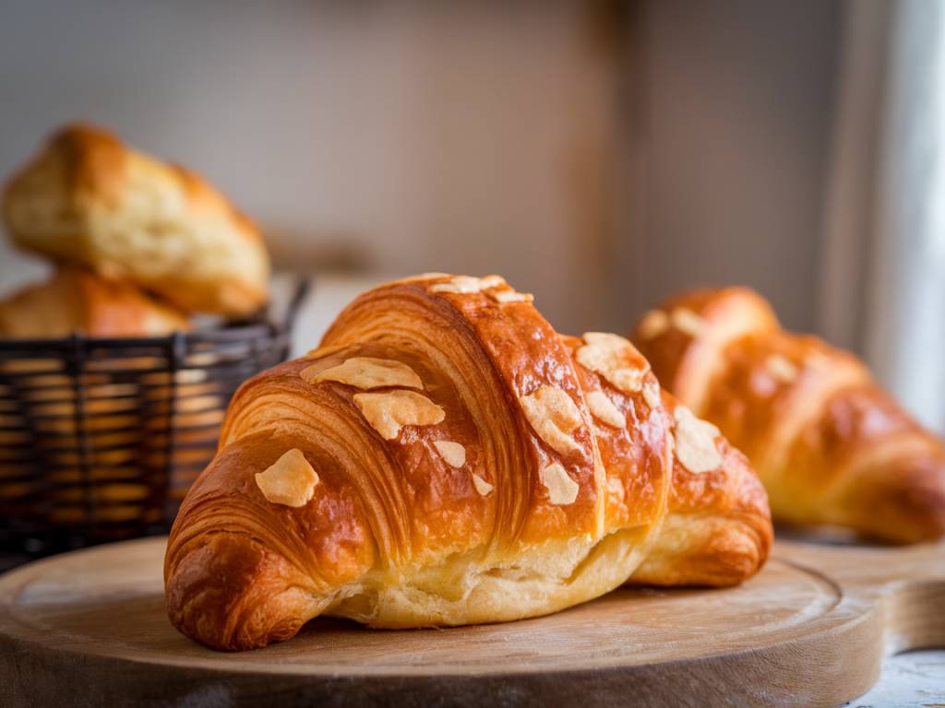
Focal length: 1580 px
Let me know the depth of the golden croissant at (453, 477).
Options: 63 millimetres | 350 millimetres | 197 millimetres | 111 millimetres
350 millimetres
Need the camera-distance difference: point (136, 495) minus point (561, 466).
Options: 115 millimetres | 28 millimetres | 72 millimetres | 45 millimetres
115 millimetres
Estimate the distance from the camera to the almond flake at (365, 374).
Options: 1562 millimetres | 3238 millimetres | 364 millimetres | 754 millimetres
364 millimetres
